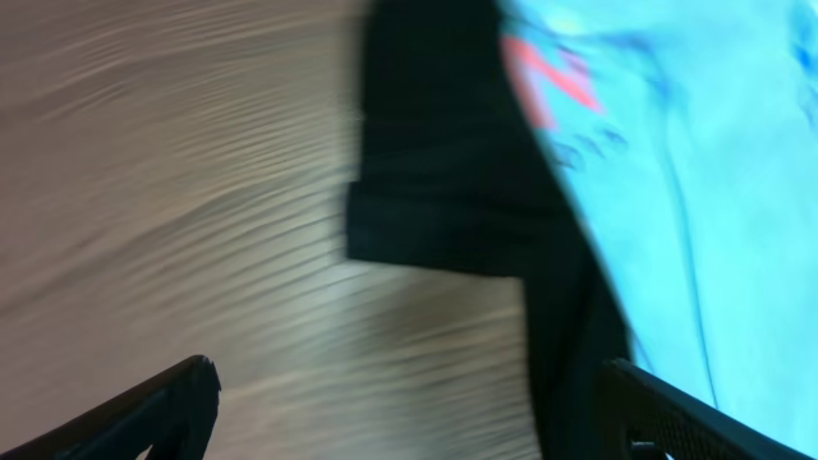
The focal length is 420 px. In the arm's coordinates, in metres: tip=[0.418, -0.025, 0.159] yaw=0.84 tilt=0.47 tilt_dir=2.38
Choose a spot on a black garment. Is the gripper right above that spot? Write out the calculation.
Black garment: at (458, 208)
Spot straight below the gripper: (402, 296)
Error right in the image ≈ 0.033 m
Error up in the image ≈ 0.054 m
Image right, in the arm's axes = (cos(yaw), sin(yaw)) = (cos(0.84), sin(0.84)) = (0.667, 0.745)
Image up, in the arm's axes = (-sin(yaw), cos(yaw)) = (-0.745, 0.667)
Move = error right × image right + error up × image up = 0.033 × (0.667, 0.745) + 0.054 × (-0.745, 0.667) = (-0.018, 0.061) m
Target = tip + move = (0.418, -0.025) + (-0.018, 0.061) = (0.400, 0.036) m
Length of the move = √((-0.018)² + 0.061²) = 0.064 m
Lined up (within 0.02 m)? 0.064 ≥ 0.02, so no
